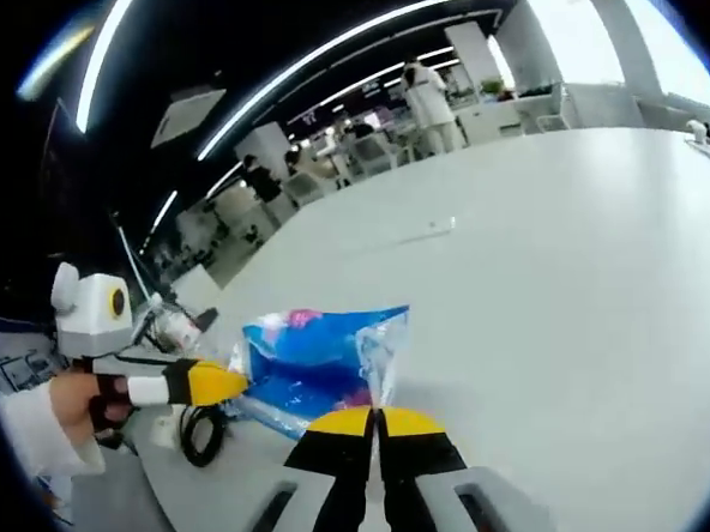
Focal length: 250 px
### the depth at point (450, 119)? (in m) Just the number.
2.089

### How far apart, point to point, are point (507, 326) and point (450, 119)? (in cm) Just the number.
255.2

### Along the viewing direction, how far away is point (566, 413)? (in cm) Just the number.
11.0

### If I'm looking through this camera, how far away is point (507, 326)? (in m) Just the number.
0.202

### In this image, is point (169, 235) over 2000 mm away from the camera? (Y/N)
Y

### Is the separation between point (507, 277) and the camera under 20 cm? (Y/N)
N

